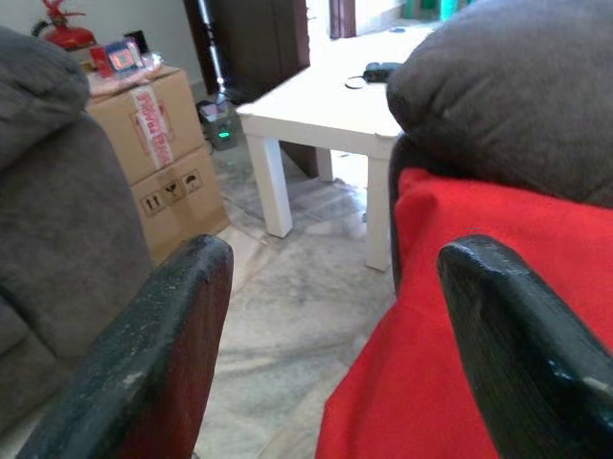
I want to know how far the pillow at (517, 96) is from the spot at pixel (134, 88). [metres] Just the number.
0.731
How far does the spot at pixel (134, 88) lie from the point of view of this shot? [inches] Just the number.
30.4
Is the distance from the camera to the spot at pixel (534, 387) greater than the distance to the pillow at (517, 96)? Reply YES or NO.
NO.
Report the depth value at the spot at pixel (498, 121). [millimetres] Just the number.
286
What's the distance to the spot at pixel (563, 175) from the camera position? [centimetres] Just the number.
27.2
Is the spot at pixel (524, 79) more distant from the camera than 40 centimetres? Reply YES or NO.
NO.
